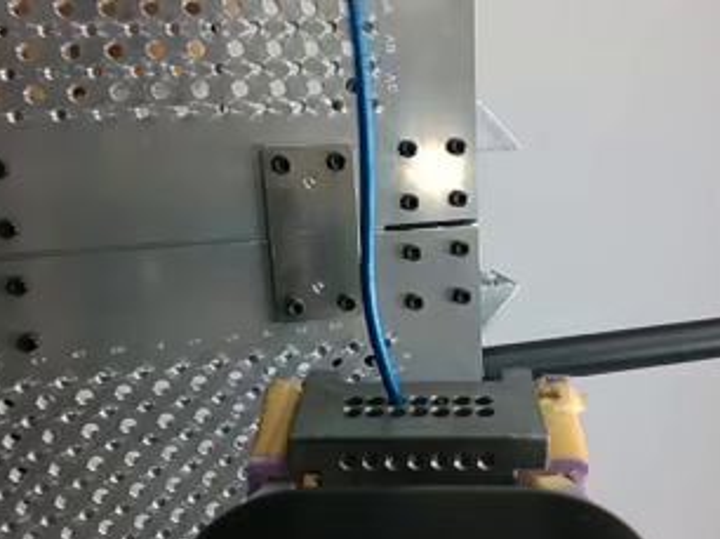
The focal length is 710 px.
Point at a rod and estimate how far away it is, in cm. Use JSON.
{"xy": [688, 337], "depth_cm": 52.2}
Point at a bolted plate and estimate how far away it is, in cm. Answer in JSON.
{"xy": [309, 231], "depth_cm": 40.2}
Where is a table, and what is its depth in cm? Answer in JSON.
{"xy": [88, 469], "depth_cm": 40.3}
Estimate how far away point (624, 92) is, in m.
0.451
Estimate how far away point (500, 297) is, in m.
0.468
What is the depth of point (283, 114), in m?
0.388
